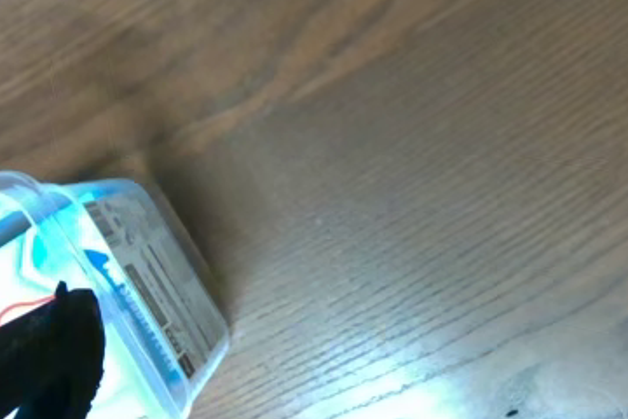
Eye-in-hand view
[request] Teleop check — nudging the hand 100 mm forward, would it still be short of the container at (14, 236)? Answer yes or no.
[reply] Yes
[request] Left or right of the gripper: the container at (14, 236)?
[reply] left
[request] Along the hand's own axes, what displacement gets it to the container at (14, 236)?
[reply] Left by 185 mm, down by 94 mm, forward by 163 mm
